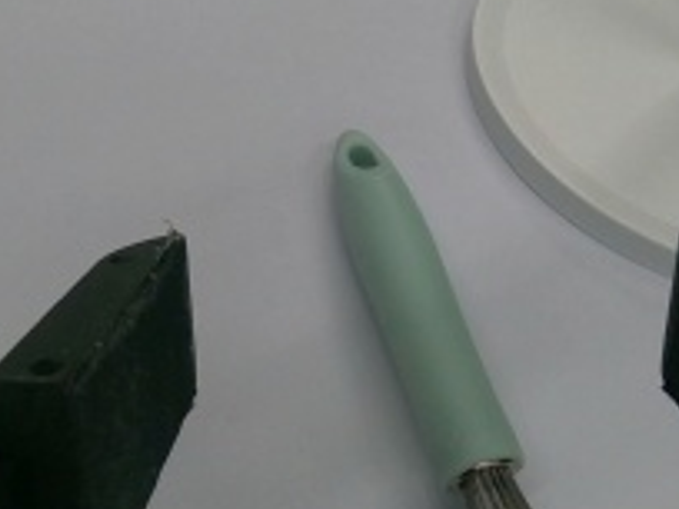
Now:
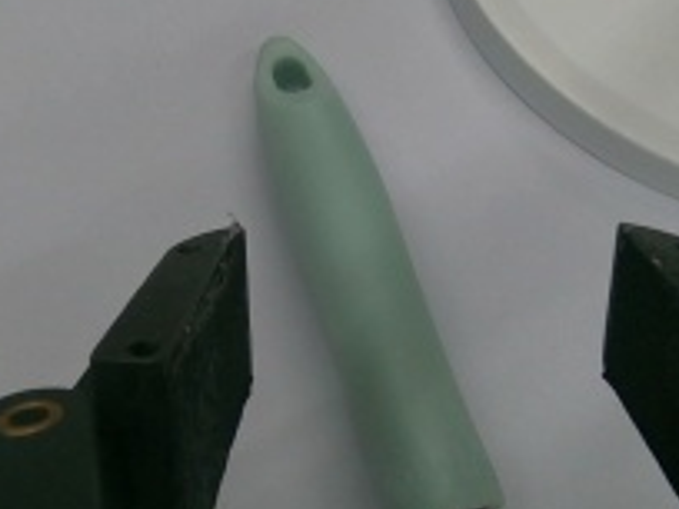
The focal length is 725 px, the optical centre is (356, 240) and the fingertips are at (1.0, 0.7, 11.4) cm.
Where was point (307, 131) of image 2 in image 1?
[377, 196]
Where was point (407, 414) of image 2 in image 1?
[452, 387]
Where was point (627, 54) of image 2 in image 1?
[619, 162]
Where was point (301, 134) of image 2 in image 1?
[372, 198]
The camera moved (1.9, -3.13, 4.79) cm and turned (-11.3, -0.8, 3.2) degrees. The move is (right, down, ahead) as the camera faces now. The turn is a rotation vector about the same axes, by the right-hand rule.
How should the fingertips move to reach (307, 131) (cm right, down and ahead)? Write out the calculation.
Same point in image 1: (377, 196)
Lens distortion: small
Without the rotation = (377, 196) rotated by (11.3, 0.8, -3.2) degrees = (381, 47)
Disparity in y = 47 - 131 = -84 px
Pixels from centre = 47 - 240 = -193 px
Depth = (focal length * move down - pixels from centre * move ahead) / disparity = (725 * (-3.13) - (-193) * 4.79) / (-84) = (-2269.25 - (-924.47)) / (-84) = -1344.78 / (-84) = 16.0 cm
Right of the camera = (x - centre x) * depth / focal length = (307 - 356) * 16.0 / 725 = -1.1 cm
Down from the camera = (y - centre y) * depth / focal length = (131 - 240) * 16.0 / 725 = -2.4 cm
Offset = (right, down, depth) - fingertips = (-1.1, -2.4, 16.0) - (1.0, 0.7, 11.4) = (-2.1, -3.1, 4.6) cm
Between the fingers? no
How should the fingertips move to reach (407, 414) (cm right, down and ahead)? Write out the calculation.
Same point in image 1: (452, 387)
Lens distortion: small
Without the rotation = (452, 387) rotated by (11.3, 0.8, -3.2) degrees = (464, 237)
Disparity in y = 237 - 414 = -177 px
Pixels from centre = 237 - 240 = -3 px
Depth = (focal length * move down - pixels from centre * move ahead) / disparity = (725 * (-3.13) - (-3) * 4.79) / (-177) = (-2269.25 - (-14.37)) / (-177) = -2254.88 / (-177) = 12.7 cm
Right of the camera = (x - centre x) * depth / focal length = (407 - 356) * 12.7 / 725 = 0.9 cm
Down from the camera = (y - centre y) * depth / focal length = (414 - 240) * 12.7 / 725 = 3.0 cm
Offset = (right, down, depth) - fingertips = (0.9, 3.0, 12.7) - (1.0, 0.7, 11.4) = (-0.1, 2.3, 1.3) cm
Between the fingers? no
